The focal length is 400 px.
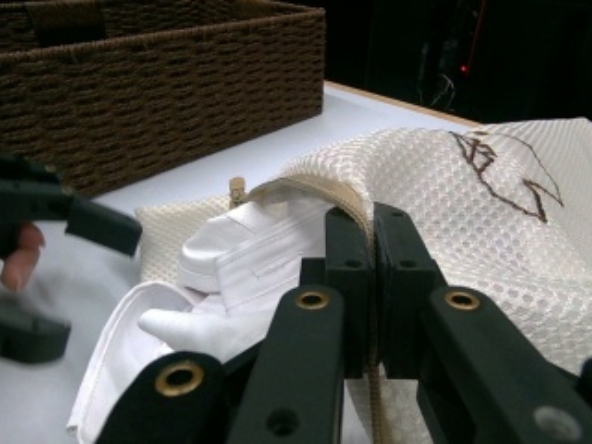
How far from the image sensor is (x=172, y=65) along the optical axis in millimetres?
357

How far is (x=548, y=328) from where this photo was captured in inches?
5.12

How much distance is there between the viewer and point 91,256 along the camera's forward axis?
29.8cm

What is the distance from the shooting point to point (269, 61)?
16.68 inches

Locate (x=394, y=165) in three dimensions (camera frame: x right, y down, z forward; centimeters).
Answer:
(4.4, -2.5, 17.6)

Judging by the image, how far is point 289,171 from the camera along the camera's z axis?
0.17m

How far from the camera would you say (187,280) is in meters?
0.20

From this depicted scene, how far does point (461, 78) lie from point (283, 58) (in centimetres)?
162.1

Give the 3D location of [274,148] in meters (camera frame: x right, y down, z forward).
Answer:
(-0.022, -0.078, 0.433)

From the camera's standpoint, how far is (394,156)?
0.580 ft

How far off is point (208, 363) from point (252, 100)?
40.0 centimetres

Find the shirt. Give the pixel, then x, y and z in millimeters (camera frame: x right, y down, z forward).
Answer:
[234,269], at (-27, 21, 184)

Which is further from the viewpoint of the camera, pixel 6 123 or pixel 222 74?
pixel 222 74

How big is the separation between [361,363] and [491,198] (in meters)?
0.14

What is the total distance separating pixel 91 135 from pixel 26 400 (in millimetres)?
204

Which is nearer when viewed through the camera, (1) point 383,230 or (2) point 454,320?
(2) point 454,320

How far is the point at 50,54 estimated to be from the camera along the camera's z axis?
29.8cm

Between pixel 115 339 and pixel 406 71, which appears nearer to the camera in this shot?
pixel 115 339
